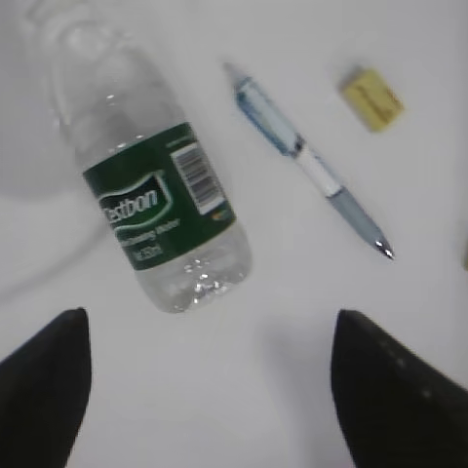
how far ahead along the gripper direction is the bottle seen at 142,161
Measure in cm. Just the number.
10.4
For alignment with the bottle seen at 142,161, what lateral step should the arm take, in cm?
2.8 left
